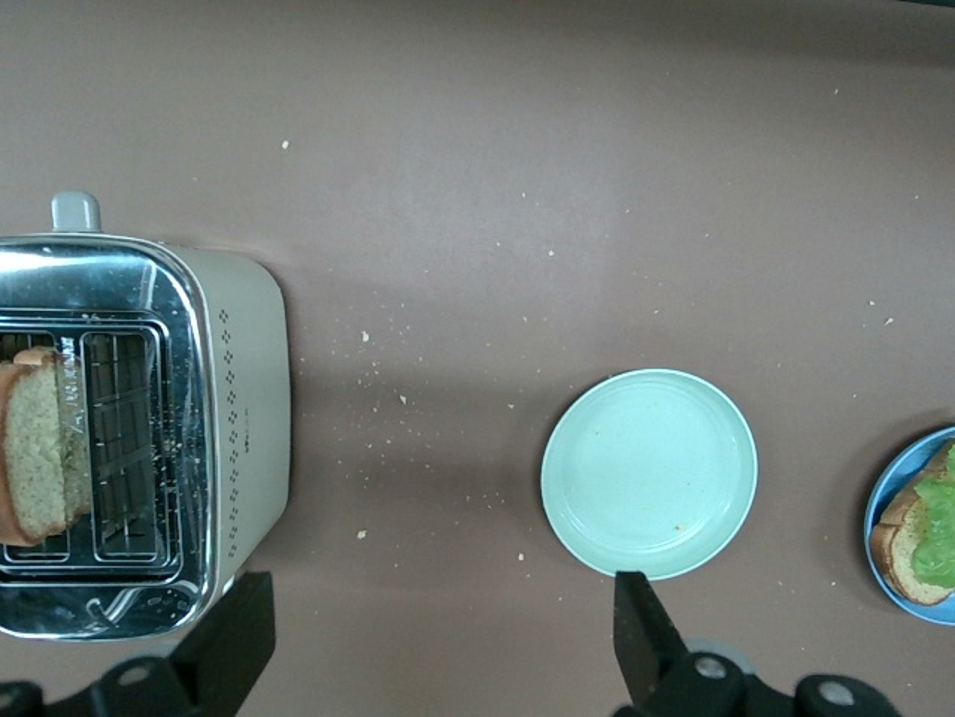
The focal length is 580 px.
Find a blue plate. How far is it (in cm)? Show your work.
Position in the image: (648, 471)
Endpoints: (542, 474), (755, 474)
Size in pixels = 755 - 542 = 213 px
True size ~ 20.0 cm
Distance = focal length * true size / size in pixels = 580 * 20.0 / 213 = 54.5 cm
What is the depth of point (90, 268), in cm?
32.3
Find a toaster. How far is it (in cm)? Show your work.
Position in the image: (167, 335)
Endpoints: (145, 241), (145, 637)
Size in pixels = 637 - 241 = 396 px
True size ~ 24.2 cm
Distance = focal length * true size / size in pixels = 580 * 24.2 / 396 = 35.4 cm
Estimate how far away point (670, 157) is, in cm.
50.9
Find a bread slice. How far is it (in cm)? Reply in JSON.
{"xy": [893, 541], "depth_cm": 52.4}
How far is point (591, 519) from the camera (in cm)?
54.2
